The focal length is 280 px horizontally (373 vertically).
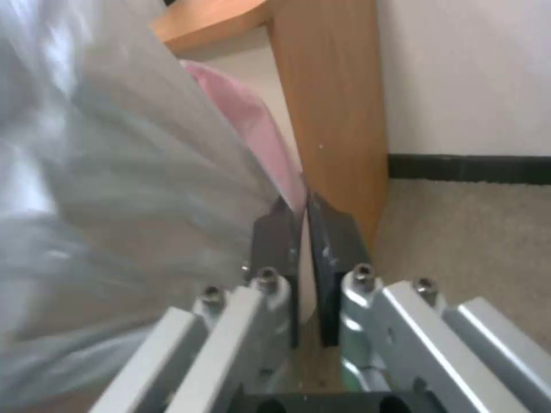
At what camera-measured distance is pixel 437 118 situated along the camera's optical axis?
59.0 centimetres

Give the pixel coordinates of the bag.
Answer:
[252,121]

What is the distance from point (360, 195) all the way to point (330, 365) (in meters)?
0.25

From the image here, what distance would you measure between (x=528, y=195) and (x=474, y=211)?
0.320ft

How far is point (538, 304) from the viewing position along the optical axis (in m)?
0.45

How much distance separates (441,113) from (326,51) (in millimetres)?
348

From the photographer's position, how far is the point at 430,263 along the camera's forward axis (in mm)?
550

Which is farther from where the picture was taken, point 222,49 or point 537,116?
point 537,116

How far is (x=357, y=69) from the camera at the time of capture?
1.555 feet

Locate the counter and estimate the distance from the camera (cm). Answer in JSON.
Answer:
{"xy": [333, 115], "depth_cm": 40.9}

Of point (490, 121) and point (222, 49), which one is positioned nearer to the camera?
point (222, 49)

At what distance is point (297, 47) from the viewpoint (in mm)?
317

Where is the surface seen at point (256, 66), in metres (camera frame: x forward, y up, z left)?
(0.319, 0.119, 0.021)

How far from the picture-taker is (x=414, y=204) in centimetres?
64.2

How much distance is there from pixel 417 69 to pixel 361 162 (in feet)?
0.63

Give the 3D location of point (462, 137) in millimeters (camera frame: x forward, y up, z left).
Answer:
(587, 108, -402)

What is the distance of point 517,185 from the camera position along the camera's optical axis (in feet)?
1.87

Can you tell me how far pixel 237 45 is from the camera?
0.31 m

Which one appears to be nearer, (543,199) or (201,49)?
(201,49)
